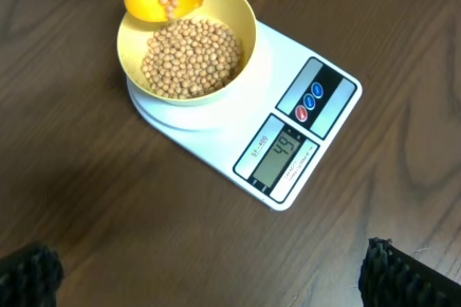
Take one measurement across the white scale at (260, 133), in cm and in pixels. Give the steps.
Physical size ≈ 15.0 cm
Edges: (199, 157), (281, 34)
Apparent size = √((281 − 199)² + (157 − 34)²) = 148 px
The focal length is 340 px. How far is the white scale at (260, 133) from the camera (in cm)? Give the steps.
Depth = focal length × physical size / apparent size = 340 × 15.0 / 148 = 34.5 cm
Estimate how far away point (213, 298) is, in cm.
29.9
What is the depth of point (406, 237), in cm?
30.1
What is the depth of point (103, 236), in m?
0.323
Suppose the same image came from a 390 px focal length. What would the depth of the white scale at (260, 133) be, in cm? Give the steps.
Depth = focal length × physical size / apparent size = 390 × 15.0 / 148 = 39.5 cm
